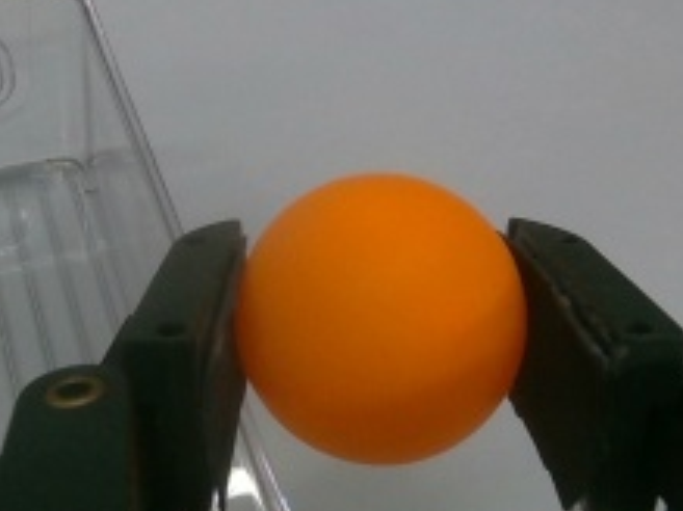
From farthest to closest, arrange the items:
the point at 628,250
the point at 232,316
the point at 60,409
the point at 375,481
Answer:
the point at 628,250 → the point at 375,481 → the point at 232,316 → the point at 60,409

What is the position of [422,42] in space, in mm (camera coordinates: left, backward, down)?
(-36, -306, -97)

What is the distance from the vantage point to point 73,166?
224 mm

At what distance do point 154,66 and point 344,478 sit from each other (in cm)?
16.5

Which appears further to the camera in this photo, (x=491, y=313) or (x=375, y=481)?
(x=375, y=481)

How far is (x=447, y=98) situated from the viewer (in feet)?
0.954

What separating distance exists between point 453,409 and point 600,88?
0.282 m

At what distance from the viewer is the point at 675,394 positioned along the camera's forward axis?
2.77 inches

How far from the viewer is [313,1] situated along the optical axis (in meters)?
0.300

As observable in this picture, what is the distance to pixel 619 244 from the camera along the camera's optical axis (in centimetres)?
27.3

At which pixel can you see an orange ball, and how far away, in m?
[378, 313], 0.075 m

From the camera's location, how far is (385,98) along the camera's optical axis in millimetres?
281

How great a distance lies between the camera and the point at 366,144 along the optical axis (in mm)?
264

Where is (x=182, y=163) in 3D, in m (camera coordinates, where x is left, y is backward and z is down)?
(0.057, -0.237, -0.033)

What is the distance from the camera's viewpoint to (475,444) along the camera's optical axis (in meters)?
0.213

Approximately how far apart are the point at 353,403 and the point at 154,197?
8.4cm

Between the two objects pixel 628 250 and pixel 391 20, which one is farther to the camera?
pixel 391 20

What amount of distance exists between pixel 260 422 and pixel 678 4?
1.102 feet
